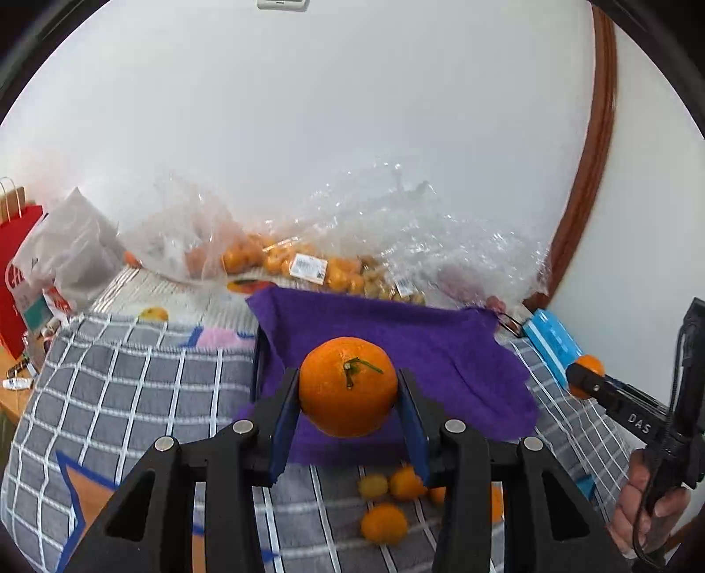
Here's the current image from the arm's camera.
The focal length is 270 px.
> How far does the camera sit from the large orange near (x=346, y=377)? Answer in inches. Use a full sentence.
The estimated depth of the large orange near (x=346, y=377) from the camera is 3.9 in.
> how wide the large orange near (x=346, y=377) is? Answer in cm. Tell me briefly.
Edge to edge, the large orange near (x=346, y=377) spans 3.9 cm.
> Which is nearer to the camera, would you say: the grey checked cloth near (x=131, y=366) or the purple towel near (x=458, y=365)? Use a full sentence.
Between the grey checked cloth near (x=131, y=366) and the purple towel near (x=458, y=365), the one more in the foreground is the grey checked cloth.
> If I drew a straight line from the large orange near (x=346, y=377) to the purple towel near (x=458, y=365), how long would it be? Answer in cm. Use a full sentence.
A string stretched from the large orange near (x=346, y=377) to the purple towel near (x=458, y=365) would measure 29.5 cm.
